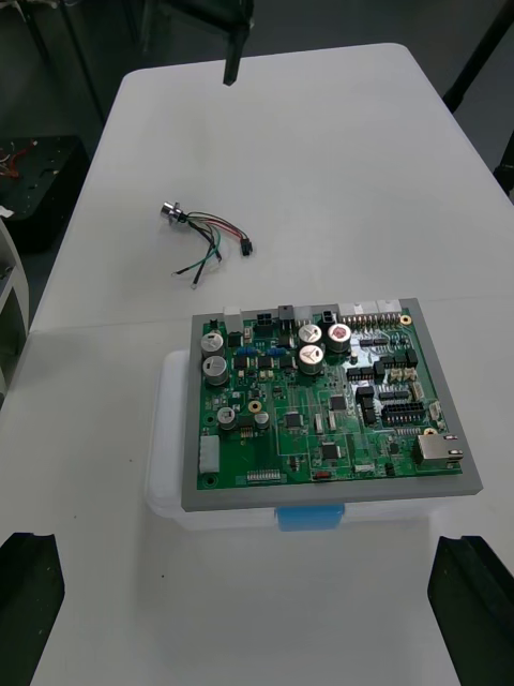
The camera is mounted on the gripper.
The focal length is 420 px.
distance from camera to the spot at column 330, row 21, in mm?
3283

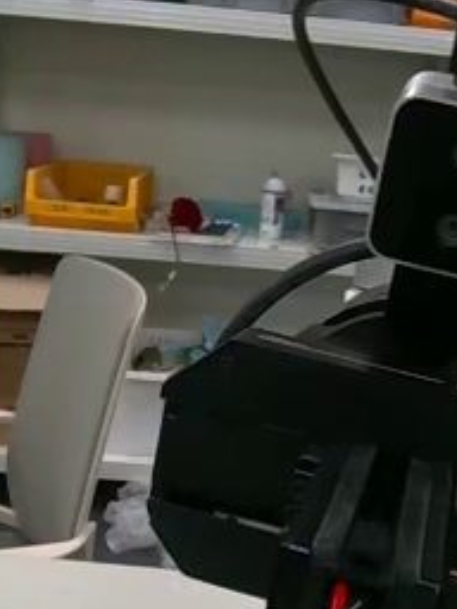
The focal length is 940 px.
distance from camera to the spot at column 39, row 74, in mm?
3037

